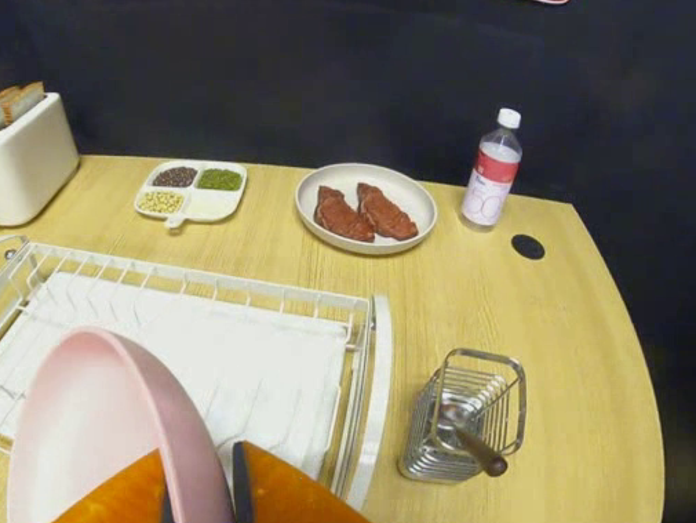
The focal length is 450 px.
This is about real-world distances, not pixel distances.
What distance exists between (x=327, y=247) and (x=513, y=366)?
0.30 meters

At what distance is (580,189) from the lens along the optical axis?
0.73 m

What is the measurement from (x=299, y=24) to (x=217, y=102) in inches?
8.24

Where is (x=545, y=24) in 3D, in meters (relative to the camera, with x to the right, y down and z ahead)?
(0.332, -0.386, 0.539)

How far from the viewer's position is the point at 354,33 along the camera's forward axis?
0.59 m

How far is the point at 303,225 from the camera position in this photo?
593 millimetres

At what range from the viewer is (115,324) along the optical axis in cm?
41.5

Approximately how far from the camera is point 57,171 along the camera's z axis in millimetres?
579

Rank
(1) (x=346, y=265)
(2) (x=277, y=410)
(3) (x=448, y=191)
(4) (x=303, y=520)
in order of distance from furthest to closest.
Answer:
(3) (x=448, y=191), (1) (x=346, y=265), (2) (x=277, y=410), (4) (x=303, y=520)

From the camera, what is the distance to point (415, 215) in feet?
2.05

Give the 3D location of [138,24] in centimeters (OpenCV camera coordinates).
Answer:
(-30.1, -44.5, 57.4)

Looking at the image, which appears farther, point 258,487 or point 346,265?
point 346,265

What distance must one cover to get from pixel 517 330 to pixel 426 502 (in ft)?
0.81

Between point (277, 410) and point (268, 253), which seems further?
point (268, 253)

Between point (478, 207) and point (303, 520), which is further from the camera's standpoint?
point (478, 207)

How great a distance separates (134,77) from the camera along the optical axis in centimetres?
64.8

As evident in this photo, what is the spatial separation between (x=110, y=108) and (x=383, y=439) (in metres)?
0.75

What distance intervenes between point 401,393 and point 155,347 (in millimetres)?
246

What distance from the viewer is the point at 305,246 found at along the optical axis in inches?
22.03

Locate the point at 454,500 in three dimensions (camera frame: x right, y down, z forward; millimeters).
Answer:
(108, 224, 328)

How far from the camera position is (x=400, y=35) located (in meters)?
0.58

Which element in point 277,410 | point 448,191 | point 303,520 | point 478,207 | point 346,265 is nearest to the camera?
point 303,520

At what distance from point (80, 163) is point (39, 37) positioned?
0.30 metres
